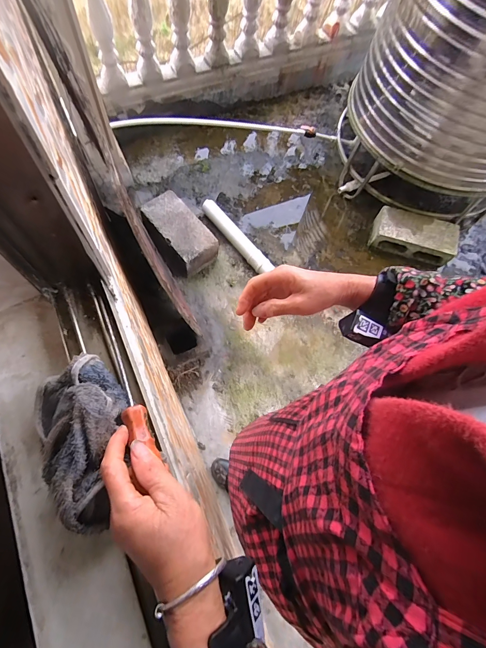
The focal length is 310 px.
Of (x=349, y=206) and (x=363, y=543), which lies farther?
(x=349, y=206)

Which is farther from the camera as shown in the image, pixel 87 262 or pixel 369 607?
pixel 87 262

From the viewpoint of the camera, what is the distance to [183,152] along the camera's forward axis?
2014mm

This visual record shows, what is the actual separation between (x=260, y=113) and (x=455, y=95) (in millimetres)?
1123

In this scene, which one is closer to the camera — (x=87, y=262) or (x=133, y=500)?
(x=133, y=500)

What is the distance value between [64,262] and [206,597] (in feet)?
1.132

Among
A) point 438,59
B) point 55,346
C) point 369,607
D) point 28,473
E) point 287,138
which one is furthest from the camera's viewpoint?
point 287,138

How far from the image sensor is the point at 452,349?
19.3 cm

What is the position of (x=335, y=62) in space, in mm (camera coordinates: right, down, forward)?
(525, -1530, 2031)

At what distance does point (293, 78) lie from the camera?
2.027m

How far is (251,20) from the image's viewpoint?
172.4 centimetres

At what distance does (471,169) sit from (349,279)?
56.95 inches

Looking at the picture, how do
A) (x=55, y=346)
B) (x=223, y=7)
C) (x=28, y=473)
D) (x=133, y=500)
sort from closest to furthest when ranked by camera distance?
(x=133, y=500), (x=28, y=473), (x=55, y=346), (x=223, y=7)

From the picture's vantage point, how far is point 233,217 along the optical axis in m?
1.749

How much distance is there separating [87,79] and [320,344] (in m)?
1.460

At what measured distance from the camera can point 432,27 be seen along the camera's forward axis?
1.205 meters

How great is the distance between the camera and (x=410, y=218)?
1.704 m

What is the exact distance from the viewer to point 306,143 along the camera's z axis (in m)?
1.953

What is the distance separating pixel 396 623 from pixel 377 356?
0.172 meters

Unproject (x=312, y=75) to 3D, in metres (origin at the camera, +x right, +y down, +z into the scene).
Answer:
(0.392, -1.477, 2.048)

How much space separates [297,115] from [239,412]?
183.8cm

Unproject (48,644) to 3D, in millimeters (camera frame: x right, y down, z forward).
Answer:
(-181, 299, 250)

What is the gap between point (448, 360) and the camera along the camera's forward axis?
19.7 cm
